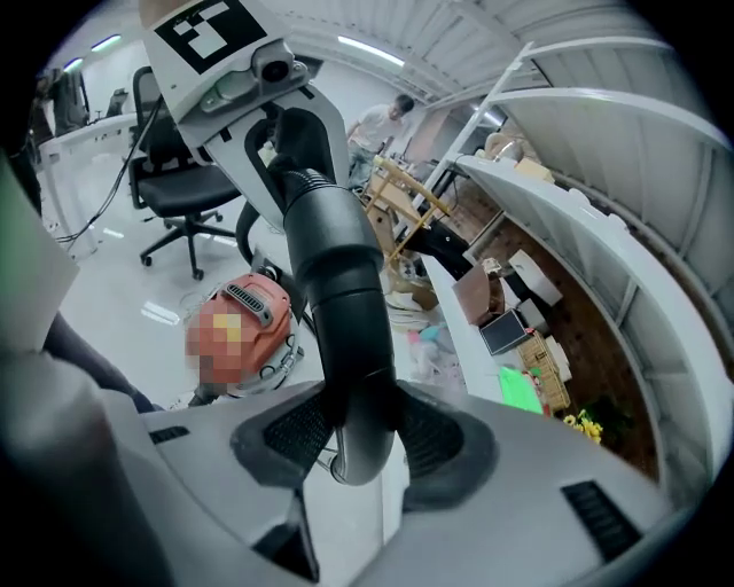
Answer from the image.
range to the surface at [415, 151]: 285.5 cm
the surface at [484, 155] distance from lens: 55.9 cm
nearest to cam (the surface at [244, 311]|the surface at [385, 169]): the surface at [244, 311]
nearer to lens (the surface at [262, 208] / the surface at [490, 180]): the surface at [262, 208]
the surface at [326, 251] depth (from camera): 9.4 cm
